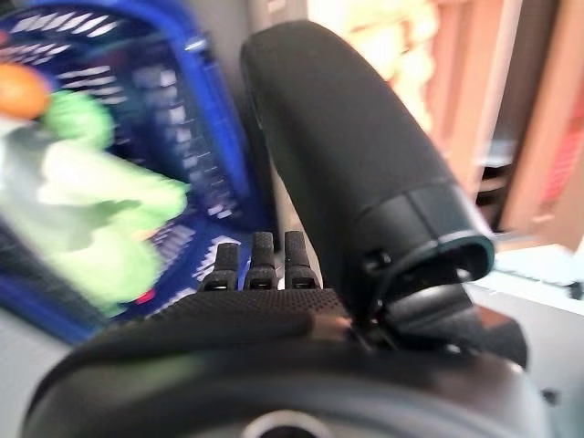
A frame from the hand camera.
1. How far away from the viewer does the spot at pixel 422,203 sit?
Around 5.5 centimeters
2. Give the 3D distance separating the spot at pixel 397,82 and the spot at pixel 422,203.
Around 46.5 centimeters
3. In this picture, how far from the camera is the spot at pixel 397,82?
Around 44.4 centimeters
